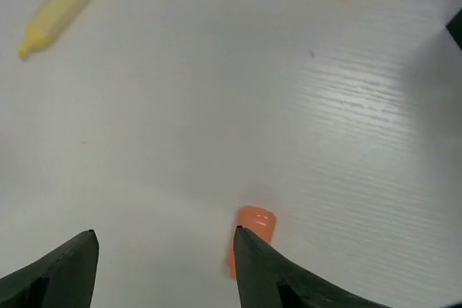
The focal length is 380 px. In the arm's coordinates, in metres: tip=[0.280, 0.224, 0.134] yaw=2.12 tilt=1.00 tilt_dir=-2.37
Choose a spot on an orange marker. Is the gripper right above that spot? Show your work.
Orange marker: pixel (259, 220)
Spot straight below the gripper: (224, 231)
Offset right in the image: about 0.024 m
Offset up in the image: about 0.007 m
Image right, in the arm's axes = (cos(yaw), sin(yaw)) = (cos(2.12), sin(2.12)) = (-0.522, 0.853)
Image up, in the arm's axes = (-sin(yaw), cos(yaw)) = (-0.853, -0.522)
Move = offset right * image right + offset up * image up = 0.024 * (-0.522, 0.853) + 0.007 * (-0.853, -0.522) = (-0.018, 0.017) m
Target = tip + move = (0.280, 0.224) + (-0.018, 0.017) = (0.262, 0.241) m
Distance to move = sqrt((-0.018)^2 + 0.017^2) = 0.025 m
Lined up (within 0.02 m)? 0.025 >= 0.02, so no
